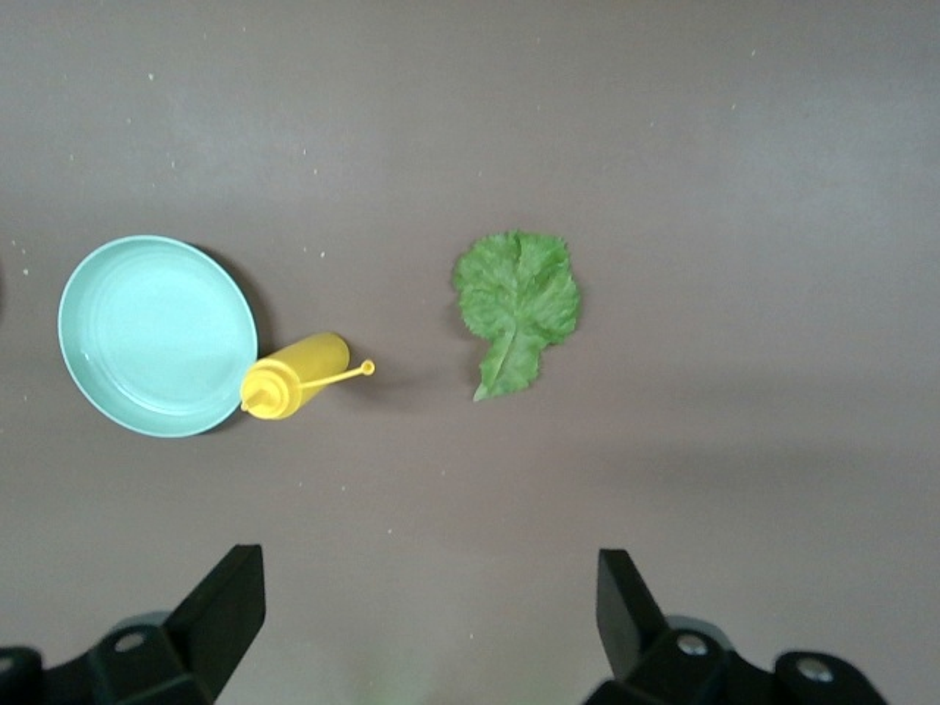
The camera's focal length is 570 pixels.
Operator: Suppose the camera were aimed squarely at the leaf. Which way, right or left, should it pan to center the yellow squeeze bottle at 291,375? Answer in JSON.
Robot: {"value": "left"}
Operator: Someone behind the camera has a finger on the yellow squeeze bottle at 291,375. Should I tell them to slide it left or right to reach the leaf? Answer in JSON.
Robot: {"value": "right"}
Operator: Gust hitting the plate at 157,334 on its centre-facing side: would it move right or left in the photo? Answer in JSON.
Robot: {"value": "left"}
